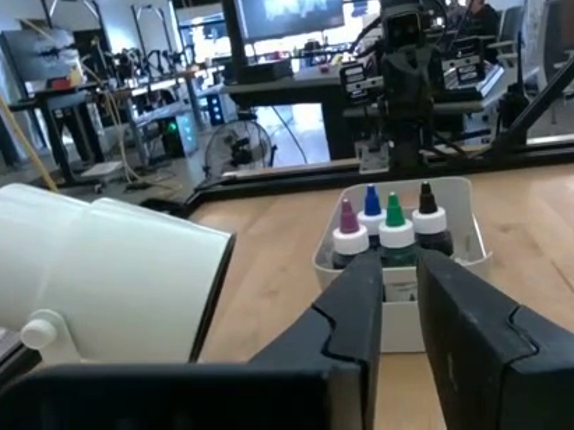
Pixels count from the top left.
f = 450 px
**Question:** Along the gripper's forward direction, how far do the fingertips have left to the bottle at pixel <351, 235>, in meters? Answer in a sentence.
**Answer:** The forward offset of the bottle at pixel <351, 235> from the gripper's fingertips along the gripper's axis is 0.217 m.

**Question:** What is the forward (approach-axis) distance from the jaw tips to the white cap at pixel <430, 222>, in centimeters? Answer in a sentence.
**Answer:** In the pointing direction, the distance still to close between the jaws and the white cap at pixel <430, 222> is 23.8 cm.

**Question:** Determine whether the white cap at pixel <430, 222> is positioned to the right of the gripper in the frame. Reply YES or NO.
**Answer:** YES

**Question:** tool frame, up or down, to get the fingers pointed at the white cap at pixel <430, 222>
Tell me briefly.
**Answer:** Move the gripper down.

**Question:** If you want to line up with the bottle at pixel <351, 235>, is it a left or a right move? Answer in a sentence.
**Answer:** Compared with the jaws, the bottle at pixel <351, 235> is off to the left.

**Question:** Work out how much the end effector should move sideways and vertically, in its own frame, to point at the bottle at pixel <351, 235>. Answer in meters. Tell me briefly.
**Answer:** Move 0.012 m to the left and 0.100 m down.

